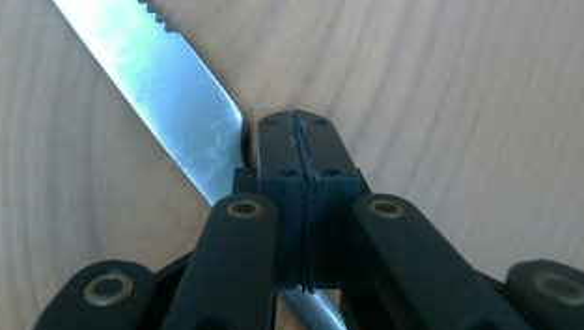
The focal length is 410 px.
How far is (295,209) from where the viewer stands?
0.253ft

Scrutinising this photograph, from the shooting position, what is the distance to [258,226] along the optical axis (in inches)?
2.62

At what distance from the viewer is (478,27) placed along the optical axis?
0.106m

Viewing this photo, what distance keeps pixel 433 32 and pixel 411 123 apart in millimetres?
24

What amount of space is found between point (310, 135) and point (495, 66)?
56 mm

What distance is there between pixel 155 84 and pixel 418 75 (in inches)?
2.65

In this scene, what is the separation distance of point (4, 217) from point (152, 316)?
0.250 ft

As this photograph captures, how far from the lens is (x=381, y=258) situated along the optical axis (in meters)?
0.062

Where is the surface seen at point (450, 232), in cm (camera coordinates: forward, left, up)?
(11.7, -4.4, -1.9)

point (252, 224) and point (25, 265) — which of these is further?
point (25, 265)

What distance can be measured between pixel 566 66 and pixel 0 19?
145mm

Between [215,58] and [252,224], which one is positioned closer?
[252,224]

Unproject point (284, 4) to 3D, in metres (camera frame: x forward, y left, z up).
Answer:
(0.101, 0.002, 0.040)

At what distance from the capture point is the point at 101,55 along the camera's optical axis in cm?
9.7

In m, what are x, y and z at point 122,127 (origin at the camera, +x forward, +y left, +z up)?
(0.103, 0.045, 0.010)

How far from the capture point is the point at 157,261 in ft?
0.365

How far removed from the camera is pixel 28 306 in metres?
0.110

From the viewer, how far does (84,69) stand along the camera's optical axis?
9.9 centimetres

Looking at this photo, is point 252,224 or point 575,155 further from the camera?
point 575,155

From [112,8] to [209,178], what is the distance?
0.048 meters

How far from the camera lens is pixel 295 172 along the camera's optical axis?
78 mm
